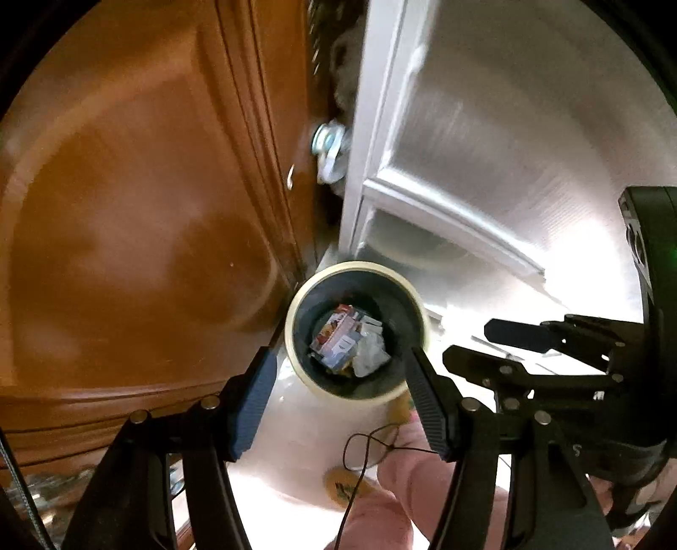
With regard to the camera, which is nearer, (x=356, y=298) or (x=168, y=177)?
(x=168, y=177)

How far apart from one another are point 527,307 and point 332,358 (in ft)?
1.226

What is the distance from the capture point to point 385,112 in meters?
0.175

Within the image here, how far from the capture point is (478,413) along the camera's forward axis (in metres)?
0.060

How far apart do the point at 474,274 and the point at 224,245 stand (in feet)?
1.043

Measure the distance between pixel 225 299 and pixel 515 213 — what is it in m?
0.302

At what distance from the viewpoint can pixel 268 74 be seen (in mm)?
124

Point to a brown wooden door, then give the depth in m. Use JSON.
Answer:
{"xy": [140, 203], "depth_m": 0.095}

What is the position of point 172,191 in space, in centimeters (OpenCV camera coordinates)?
(-8.9, -5.2, 11.3)

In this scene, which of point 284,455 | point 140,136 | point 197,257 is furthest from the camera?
point 284,455

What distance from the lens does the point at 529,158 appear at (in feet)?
0.475

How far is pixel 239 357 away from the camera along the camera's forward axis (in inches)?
14.27

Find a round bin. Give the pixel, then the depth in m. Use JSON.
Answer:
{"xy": [358, 330], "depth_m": 0.531}

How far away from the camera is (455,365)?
11.9 cm

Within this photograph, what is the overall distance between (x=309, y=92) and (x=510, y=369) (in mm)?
242

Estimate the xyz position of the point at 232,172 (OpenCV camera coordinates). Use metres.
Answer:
(-0.073, -0.080, 0.159)

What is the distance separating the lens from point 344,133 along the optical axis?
9.47 inches

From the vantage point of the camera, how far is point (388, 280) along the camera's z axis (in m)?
0.434

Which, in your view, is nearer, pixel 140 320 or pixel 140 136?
pixel 140 136
